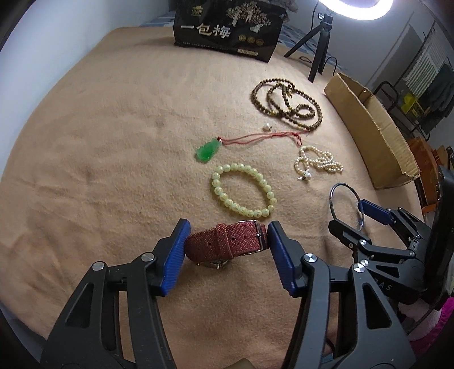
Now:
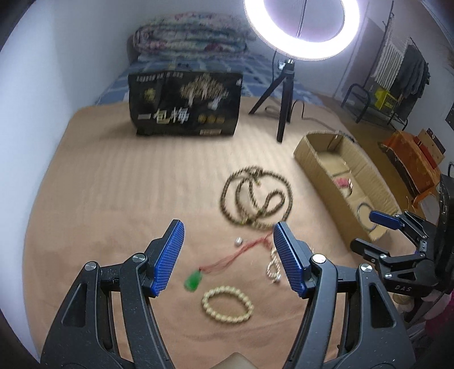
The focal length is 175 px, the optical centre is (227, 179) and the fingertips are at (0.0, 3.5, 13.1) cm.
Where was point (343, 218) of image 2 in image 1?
[371, 148]
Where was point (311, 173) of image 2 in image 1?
[340, 104]
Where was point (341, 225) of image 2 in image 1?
[368, 156]
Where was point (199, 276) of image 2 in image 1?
[216, 147]
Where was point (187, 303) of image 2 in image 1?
[192, 176]
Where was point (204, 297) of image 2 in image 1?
[216, 172]
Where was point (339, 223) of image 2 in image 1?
[364, 155]
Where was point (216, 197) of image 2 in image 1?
[248, 91]
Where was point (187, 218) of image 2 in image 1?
[215, 96]
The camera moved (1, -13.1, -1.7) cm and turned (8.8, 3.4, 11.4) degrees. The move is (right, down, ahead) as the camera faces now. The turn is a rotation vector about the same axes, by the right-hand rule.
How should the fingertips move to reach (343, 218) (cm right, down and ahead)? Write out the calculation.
Same point in image 1: (371, 148)
Lens distortion: too large to triangulate
Depth by eye: about 25.4 cm
Right of the camera: about 20.5 cm
Down from the camera: about 7.1 cm
Offset = (right, down, depth) - fingertips = (20.5, 7.1, 25.4) - (0.0, 3.5, 13.1) = (20.5, 3.6, 12.3) cm
Between the fingers? no
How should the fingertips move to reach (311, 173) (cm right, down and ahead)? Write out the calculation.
Same point in image 1: (340, 104)
Lens distortion: too large to triangulate
Depth by eye: about 32.4 cm
Right of the camera: about 16.9 cm
Down from the camera: about -1.2 cm
Offset = (right, down, depth) - fingertips = (16.9, -1.2, 32.4) - (0.0, 3.5, 13.1) = (16.9, -4.7, 19.3) cm
Between the fingers? no
